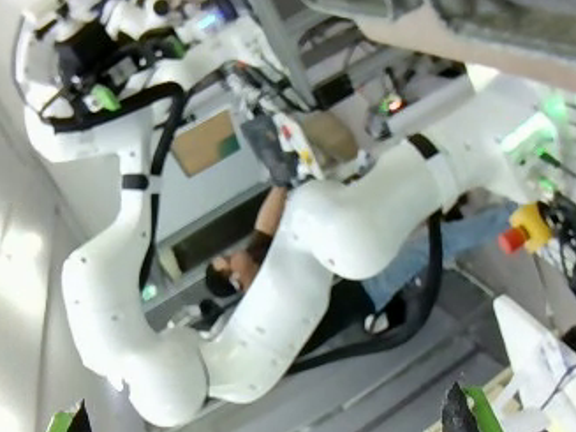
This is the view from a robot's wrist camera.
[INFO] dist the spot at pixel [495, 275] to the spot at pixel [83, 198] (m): 3.998
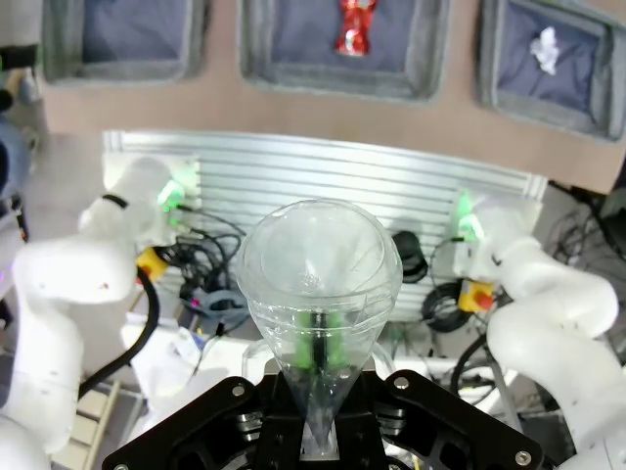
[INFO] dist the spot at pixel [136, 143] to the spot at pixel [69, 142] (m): 1.126
